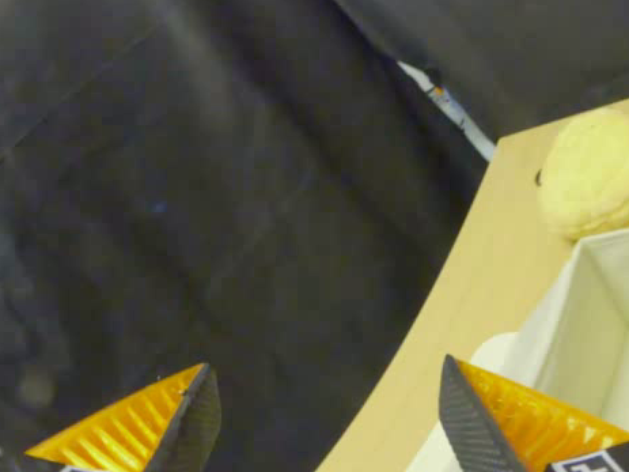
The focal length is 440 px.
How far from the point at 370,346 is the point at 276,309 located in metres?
0.183

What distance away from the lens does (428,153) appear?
822 millimetres

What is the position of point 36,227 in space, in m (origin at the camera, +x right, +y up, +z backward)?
(-0.339, 0.003, -0.468)

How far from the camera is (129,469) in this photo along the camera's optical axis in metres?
0.078

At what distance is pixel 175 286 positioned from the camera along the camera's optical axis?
0.556m

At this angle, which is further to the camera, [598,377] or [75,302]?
[75,302]

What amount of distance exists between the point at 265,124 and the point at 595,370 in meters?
0.552

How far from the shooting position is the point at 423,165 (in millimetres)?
807

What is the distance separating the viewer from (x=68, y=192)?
19.40 inches

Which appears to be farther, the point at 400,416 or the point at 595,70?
the point at 595,70

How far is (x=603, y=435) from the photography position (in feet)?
0.261

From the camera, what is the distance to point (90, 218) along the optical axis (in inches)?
19.91

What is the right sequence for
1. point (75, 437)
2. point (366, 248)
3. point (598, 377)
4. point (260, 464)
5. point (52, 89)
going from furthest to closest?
point (366, 248), point (260, 464), point (52, 89), point (598, 377), point (75, 437)

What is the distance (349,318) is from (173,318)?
0.902 feet

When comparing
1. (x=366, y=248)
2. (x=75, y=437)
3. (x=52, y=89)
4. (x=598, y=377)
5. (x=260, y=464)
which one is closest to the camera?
(x=75, y=437)

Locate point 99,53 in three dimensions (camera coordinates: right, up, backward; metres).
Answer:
(-0.301, 0.279, -0.515)

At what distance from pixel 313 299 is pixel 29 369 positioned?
418mm

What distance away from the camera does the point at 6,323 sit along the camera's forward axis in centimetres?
44.0

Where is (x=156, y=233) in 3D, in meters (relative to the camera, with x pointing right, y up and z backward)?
(-0.203, 0.001, -0.549)

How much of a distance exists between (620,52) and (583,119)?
0.283m

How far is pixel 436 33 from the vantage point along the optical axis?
0.716 m

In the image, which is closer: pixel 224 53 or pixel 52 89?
pixel 52 89

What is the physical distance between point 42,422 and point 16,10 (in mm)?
638
